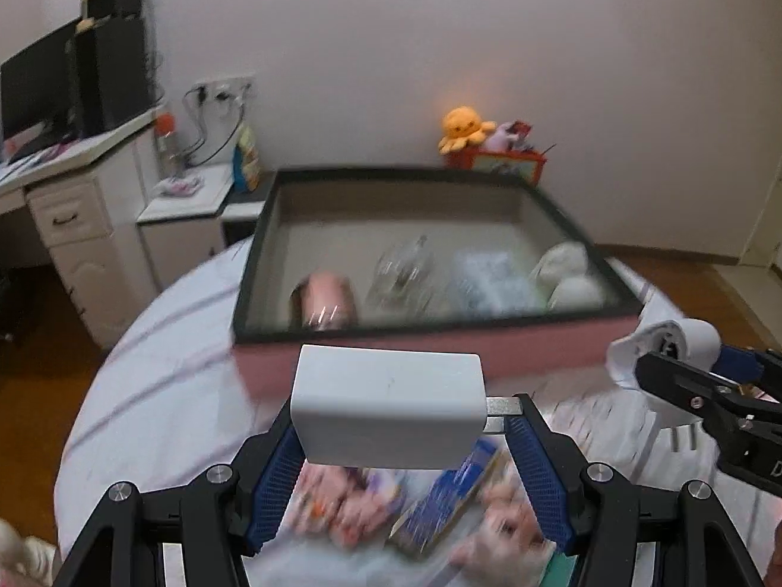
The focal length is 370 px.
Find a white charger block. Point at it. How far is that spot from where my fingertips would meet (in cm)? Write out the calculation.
Where the fingertips would meet: at (405, 401), depth ≈ 13.1 cm
White charger block: at (362, 406), depth ≈ 8.6 cm
Forward = object depth − fingertip depth = 8.6 − 13.1 = -4.5 cm
Right of the fingertips ≈ -1.0 cm
Down from the fingertips ≈ -1.0 cm
Distance = √(forward² + right² + down²) = √((-4.5)² + (-1.0)² + (-1.0)²) = 4.7 cm
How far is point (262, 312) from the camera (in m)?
0.234
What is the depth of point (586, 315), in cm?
21.6
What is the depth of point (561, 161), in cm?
139.6
